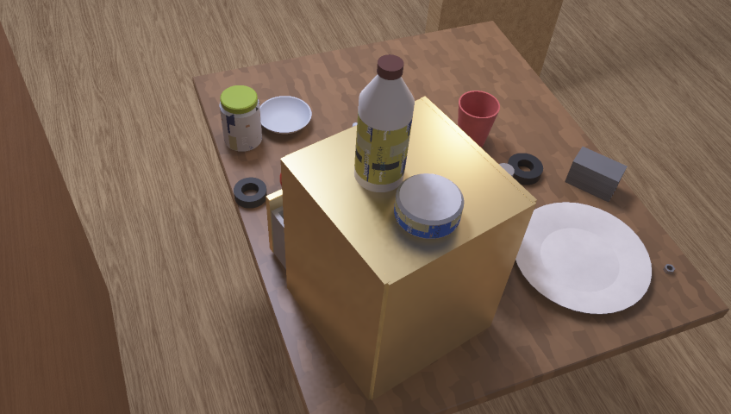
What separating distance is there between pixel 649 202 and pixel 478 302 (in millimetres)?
1485

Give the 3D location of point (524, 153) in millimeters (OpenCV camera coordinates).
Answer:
(316, -107, 1388)

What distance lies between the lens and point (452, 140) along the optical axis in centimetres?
98.0

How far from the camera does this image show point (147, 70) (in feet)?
8.480

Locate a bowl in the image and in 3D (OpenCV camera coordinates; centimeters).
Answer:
[284, 115], at (-16.6, -18.9, 144.2)

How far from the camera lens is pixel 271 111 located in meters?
1.440

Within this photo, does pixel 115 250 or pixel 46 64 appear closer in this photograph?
pixel 115 250

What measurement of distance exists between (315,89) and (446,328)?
2.241 ft

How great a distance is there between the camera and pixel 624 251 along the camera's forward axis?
1254mm

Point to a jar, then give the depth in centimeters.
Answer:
(240,118), 130.0 centimeters

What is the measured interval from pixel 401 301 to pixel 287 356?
31.3 centimetres

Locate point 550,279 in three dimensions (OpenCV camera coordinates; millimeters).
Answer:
(319, 126, 1206)

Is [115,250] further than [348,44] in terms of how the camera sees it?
No

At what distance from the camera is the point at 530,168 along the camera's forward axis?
4.536ft

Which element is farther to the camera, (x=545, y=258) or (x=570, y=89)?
(x=570, y=89)

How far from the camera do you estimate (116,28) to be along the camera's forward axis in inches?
107.67

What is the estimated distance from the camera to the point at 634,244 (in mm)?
1259

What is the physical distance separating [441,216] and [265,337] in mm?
1164

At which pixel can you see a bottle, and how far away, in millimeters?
(384, 128), 822 millimeters

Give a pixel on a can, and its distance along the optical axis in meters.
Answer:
(428,205), 0.852 meters

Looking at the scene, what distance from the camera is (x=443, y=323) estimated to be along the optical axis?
100.7cm
